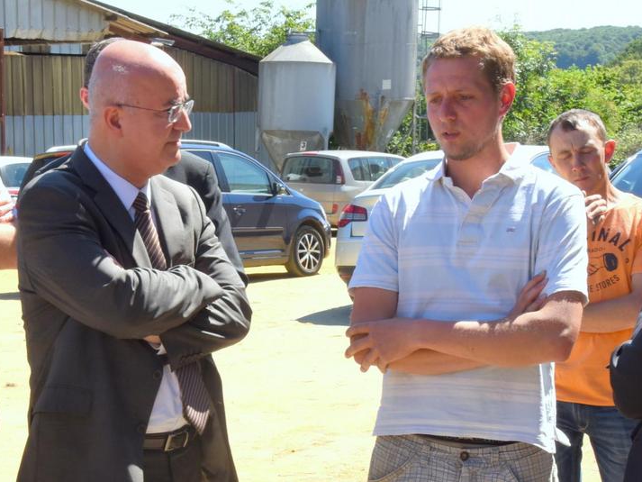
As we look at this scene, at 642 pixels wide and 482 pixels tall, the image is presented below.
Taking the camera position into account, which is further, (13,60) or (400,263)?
(13,60)

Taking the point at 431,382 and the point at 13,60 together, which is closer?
the point at 431,382

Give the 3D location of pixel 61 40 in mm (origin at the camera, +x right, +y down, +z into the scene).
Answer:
(-5051, -3911, 19446)

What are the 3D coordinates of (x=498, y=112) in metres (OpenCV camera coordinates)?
(0.51, -0.37, 2.90)

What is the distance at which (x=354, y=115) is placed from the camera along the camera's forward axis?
90.7 ft

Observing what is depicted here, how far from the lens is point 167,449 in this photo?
2.95 metres

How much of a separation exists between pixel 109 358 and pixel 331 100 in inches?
950

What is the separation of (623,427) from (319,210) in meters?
11.8

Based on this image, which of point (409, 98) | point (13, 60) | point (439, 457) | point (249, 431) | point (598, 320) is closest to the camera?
point (439, 457)

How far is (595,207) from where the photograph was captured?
3.83 m

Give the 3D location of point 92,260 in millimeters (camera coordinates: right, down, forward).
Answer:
(-639, 55, 2792)

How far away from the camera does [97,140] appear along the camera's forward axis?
2991 millimetres

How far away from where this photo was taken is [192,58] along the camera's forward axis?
2803 cm

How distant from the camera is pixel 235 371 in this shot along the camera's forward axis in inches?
348

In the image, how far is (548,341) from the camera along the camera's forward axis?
2.69m

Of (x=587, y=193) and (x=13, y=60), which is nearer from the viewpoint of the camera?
(x=587, y=193)

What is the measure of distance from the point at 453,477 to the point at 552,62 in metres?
35.7

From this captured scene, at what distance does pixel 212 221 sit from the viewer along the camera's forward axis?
368 centimetres

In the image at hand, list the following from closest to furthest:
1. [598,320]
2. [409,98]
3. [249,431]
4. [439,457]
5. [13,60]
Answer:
[439,457] < [598,320] < [249,431] < [13,60] < [409,98]

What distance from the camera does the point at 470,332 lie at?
268 centimetres

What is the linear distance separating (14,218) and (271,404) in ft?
14.7

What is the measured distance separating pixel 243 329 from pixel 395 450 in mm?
659

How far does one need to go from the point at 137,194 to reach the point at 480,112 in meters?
1.05
